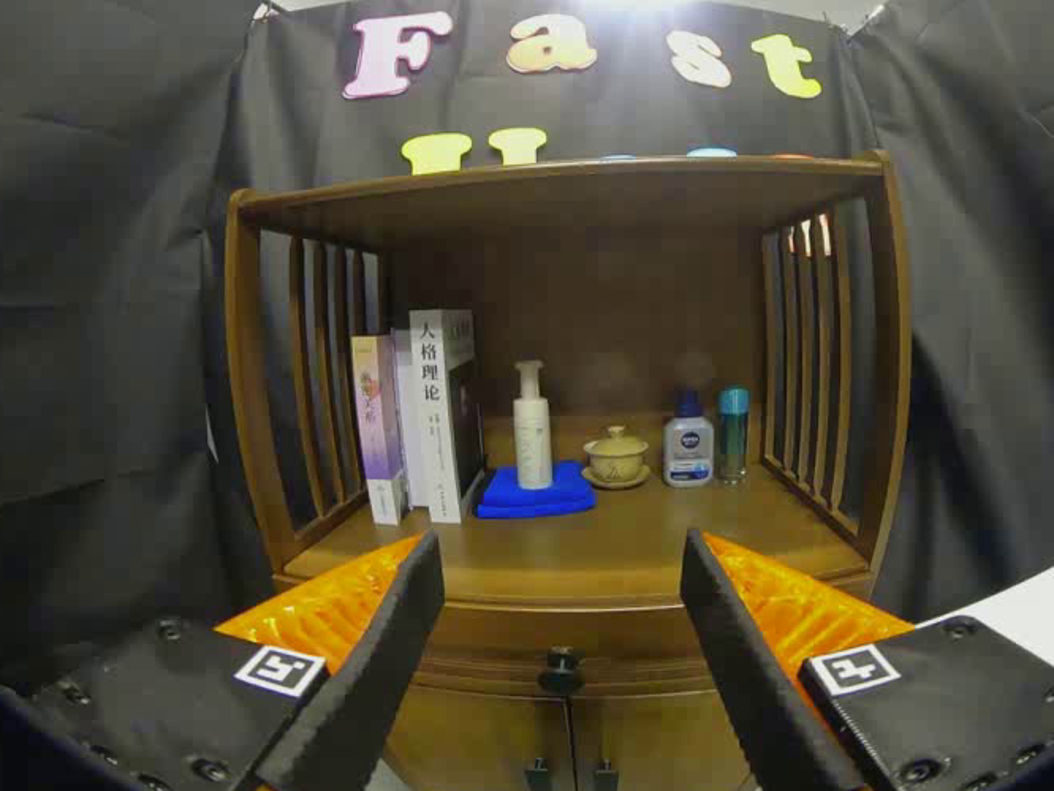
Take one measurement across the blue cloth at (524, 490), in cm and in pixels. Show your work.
True size ≈ 12.5 cm
Endpoints: (483, 494), (588, 485)
Apparent size = √((588 - 483)² + (494 - 485)²) = 105 px
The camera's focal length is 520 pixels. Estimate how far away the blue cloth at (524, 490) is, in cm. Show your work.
Depth = focal length · true size / apparent size = 520 · 12.5 / 105 = 61.9 cm
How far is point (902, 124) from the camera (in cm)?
120.5
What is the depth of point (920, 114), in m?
1.124
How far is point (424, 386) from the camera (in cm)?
53.4
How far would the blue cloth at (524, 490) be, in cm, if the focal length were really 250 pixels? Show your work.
Depth = focal length · true size / apparent size = 250 · 12.5 / 105 = 29.8 cm
